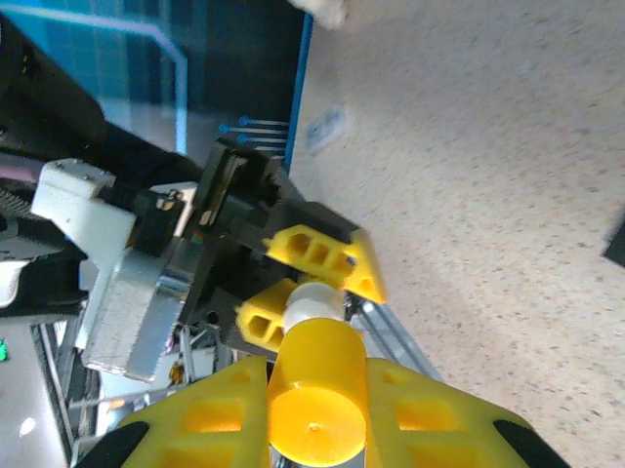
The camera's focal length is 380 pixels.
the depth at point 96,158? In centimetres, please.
18
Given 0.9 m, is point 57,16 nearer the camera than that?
yes
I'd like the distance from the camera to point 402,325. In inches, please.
17
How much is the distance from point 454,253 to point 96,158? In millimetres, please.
302
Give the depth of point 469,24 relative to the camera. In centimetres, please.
33
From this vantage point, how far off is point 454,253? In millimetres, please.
361
